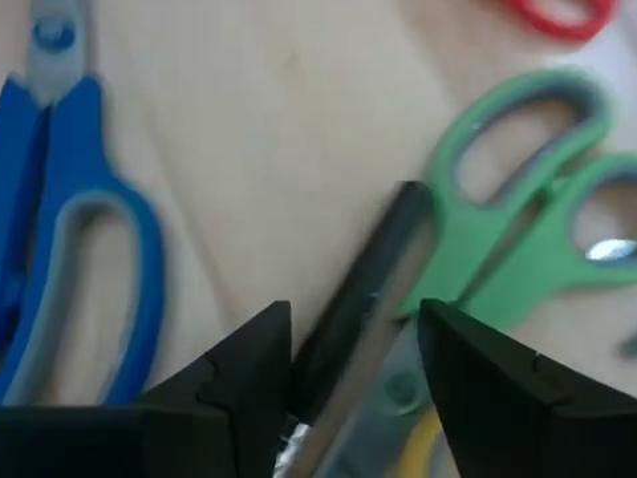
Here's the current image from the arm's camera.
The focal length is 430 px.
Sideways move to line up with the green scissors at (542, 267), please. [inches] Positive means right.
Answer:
+2.1
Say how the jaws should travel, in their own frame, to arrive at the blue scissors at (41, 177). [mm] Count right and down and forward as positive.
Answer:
[-86, -33, +18]
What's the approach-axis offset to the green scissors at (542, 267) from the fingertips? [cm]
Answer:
1.8
